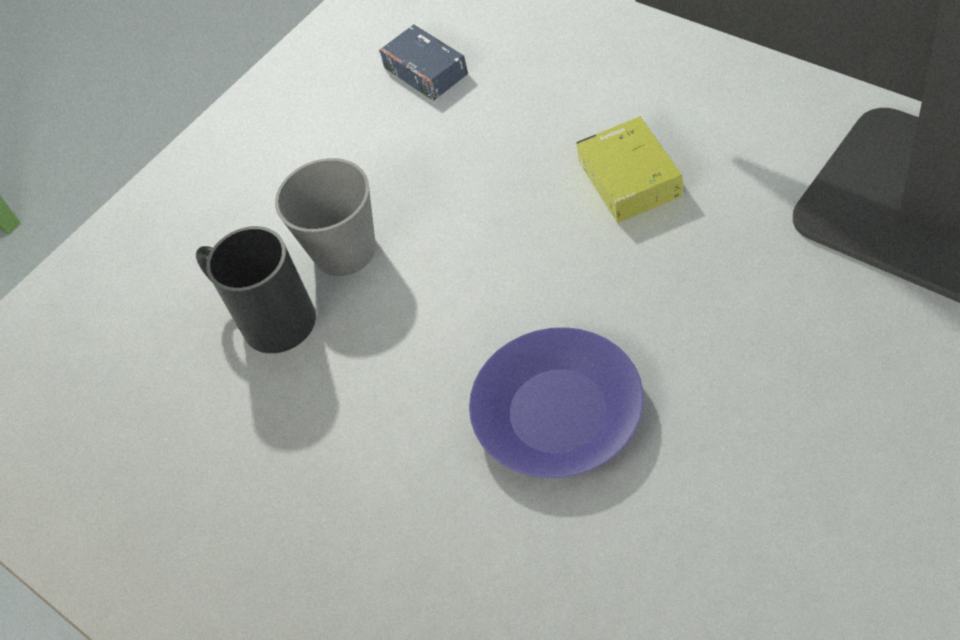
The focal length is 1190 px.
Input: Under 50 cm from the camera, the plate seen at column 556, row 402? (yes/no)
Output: no
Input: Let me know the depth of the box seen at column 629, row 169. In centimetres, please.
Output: 108.3 cm
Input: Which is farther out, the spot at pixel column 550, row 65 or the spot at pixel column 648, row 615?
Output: the spot at pixel column 550, row 65
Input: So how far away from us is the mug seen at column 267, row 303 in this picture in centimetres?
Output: 100.8 cm
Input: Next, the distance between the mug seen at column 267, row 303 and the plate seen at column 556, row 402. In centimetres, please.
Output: 25.8 cm
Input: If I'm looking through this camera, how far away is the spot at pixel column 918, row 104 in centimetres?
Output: 111.1 cm
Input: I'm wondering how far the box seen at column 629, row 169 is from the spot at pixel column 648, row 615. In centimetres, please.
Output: 41.2 cm
